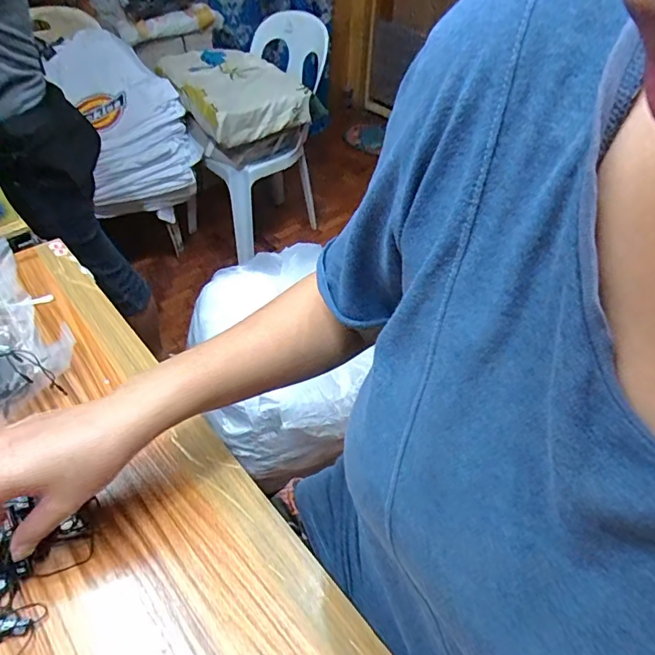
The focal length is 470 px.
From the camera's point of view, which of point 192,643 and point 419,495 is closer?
point 419,495

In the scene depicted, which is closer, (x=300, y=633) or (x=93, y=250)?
(x=300, y=633)

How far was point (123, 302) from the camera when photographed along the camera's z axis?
4.076 feet

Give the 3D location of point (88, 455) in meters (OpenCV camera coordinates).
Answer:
(-0.154, 0.082, 0.306)

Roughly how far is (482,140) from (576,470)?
0.129m

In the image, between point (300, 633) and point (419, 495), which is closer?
point (419, 495)

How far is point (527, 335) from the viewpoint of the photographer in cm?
19.0

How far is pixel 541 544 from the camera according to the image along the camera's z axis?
0.192m

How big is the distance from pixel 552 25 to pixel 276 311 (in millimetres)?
276

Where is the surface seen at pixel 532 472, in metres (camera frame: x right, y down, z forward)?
(0.083, 0.059, 0.193)

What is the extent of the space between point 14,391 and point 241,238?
154.9cm

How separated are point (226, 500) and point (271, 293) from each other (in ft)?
2.742

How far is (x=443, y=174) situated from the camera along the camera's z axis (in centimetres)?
20.6

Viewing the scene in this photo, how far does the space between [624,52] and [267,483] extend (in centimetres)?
115.0

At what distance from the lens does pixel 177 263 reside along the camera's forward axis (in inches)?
79.86

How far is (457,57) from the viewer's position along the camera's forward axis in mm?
192

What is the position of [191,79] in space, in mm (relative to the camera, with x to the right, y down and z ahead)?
(-478, -873, 1670)

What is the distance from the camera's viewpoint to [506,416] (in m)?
0.199

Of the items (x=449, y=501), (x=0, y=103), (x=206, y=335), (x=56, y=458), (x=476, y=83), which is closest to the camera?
(x=476, y=83)

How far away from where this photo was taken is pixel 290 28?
1.796m

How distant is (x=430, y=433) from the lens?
8.49 inches

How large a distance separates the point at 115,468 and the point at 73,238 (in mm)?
914

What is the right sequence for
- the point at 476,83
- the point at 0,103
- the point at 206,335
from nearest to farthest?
the point at 476,83, the point at 0,103, the point at 206,335
